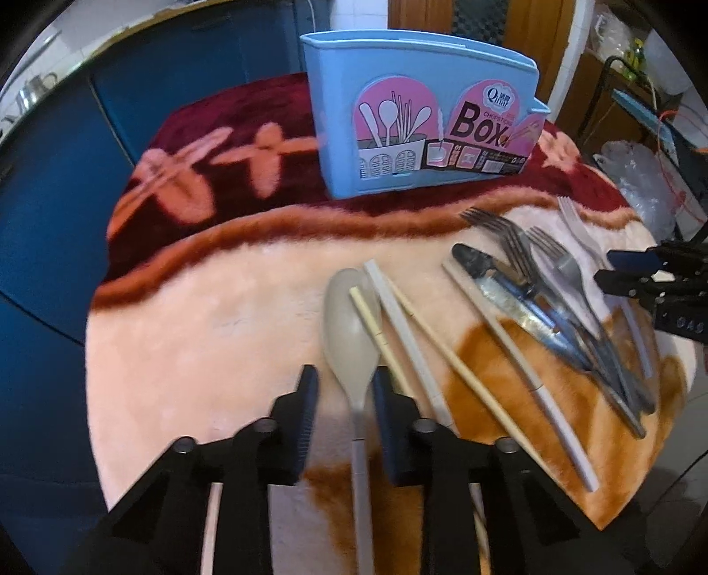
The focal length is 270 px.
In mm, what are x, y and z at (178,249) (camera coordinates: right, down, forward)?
(-114, -36, 157)

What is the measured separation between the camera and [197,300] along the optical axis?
141 millimetres

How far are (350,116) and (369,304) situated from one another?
0.102m

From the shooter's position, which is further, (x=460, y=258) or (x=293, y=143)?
(x=293, y=143)

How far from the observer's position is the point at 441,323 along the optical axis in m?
0.133

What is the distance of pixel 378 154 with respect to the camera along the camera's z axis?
0.490 ft

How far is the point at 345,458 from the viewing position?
10.8 cm

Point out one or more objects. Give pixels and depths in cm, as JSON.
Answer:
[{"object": "grey spoon", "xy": [352, 327], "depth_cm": 12.8}, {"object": "knife", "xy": [517, 300], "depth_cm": 13.3}]

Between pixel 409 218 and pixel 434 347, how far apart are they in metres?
0.082

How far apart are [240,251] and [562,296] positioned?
206 mm

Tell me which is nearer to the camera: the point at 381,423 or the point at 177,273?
the point at 381,423

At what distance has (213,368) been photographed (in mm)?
125

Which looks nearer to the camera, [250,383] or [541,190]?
[250,383]

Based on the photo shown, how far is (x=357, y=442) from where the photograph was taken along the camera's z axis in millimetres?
111

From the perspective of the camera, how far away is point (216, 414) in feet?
0.380

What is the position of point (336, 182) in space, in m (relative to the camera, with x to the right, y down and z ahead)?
(-0.008, -0.080, 0.170)

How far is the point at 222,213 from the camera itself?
175mm

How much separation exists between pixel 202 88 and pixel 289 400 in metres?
0.787
